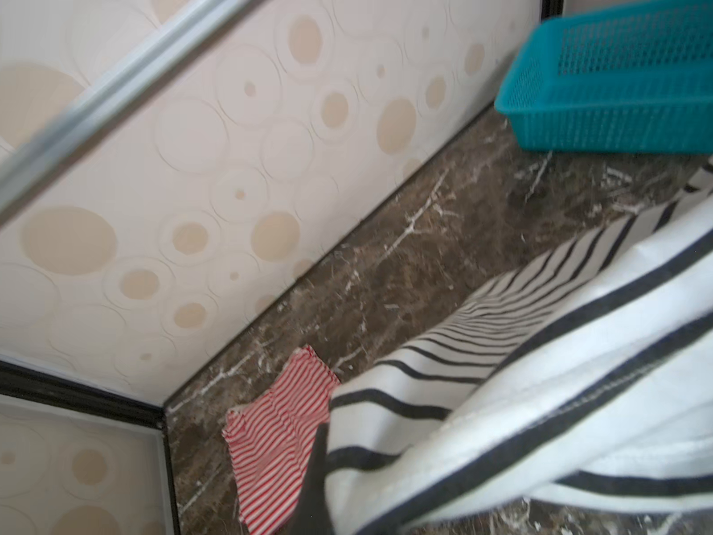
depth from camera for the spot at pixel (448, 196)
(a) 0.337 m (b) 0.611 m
(b)
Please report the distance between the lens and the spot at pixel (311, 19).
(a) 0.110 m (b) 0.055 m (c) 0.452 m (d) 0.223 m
(c)
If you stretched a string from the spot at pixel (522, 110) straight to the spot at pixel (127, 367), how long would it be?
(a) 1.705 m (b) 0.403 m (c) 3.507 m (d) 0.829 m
(d)
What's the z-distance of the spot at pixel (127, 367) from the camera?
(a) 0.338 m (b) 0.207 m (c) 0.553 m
(c)
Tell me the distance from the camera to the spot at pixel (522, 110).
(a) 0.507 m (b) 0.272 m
(a)
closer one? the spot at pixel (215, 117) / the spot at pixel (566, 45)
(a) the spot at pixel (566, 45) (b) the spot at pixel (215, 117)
(b)
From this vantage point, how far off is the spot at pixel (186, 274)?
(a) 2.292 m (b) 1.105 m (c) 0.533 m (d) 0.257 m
(c)
